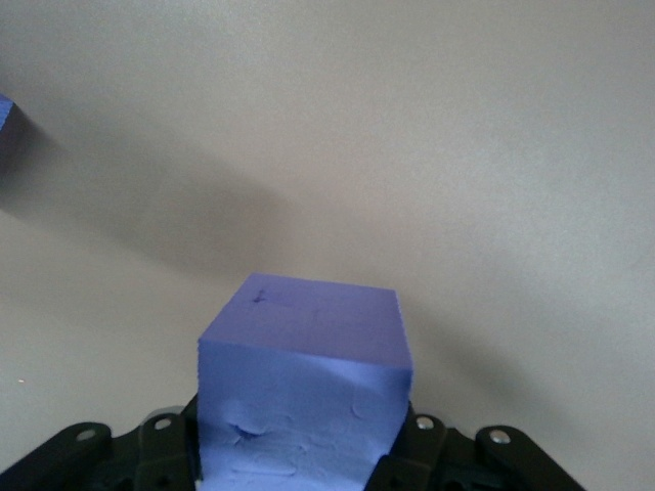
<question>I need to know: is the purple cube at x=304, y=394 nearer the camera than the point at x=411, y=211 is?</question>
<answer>Yes</answer>
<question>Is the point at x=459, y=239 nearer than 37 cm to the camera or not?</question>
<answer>Yes</answer>
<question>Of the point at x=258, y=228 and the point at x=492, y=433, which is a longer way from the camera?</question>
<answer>point at x=258, y=228</answer>
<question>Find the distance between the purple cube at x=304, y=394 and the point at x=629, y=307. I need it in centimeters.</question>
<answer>28.6</answer>
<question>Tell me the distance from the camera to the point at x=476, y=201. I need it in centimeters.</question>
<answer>26.0</answer>
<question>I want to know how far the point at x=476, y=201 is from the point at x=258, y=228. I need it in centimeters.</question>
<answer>14.5</answer>
